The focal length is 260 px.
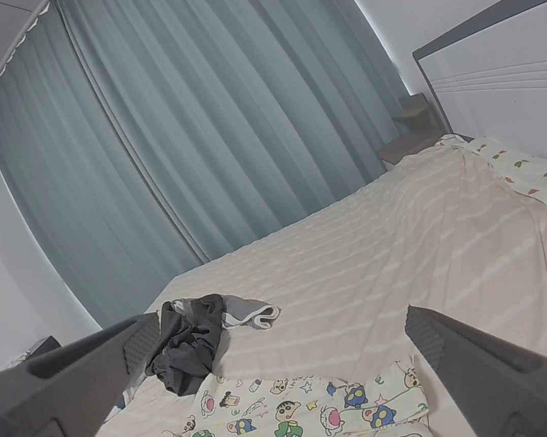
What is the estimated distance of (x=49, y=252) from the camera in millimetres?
2134

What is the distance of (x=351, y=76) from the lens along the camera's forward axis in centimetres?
137.3

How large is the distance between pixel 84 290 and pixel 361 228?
2.62 meters

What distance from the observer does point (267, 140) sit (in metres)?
1.54

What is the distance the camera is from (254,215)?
1.74 meters

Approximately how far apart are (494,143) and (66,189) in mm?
2723

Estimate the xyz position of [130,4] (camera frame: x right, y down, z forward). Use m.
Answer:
(-0.998, -1.425, 1.292)

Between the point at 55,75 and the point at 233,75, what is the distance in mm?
1532

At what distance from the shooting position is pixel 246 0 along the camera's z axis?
4.059ft

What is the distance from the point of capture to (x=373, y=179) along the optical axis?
1607mm

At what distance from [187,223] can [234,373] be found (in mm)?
1320

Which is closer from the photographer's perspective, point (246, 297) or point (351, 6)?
point (246, 297)

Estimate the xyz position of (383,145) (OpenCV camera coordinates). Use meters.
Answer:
(0.693, -0.448, 1.532)

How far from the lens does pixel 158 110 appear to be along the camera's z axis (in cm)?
154.8

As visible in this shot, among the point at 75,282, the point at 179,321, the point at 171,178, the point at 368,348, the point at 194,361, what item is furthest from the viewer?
the point at 75,282

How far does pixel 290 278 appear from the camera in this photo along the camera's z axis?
94.0cm

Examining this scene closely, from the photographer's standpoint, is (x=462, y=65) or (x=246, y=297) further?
(x=246, y=297)

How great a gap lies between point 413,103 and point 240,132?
1030mm

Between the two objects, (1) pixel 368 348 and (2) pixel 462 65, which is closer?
(1) pixel 368 348

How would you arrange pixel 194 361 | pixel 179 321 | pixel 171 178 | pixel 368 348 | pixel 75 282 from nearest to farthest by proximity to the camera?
pixel 368 348
pixel 194 361
pixel 179 321
pixel 171 178
pixel 75 282

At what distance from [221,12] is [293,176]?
1122 millimetres

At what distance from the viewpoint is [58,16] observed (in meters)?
1.33

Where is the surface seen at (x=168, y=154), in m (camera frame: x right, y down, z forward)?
(-0.706, -0.419, 1.649)
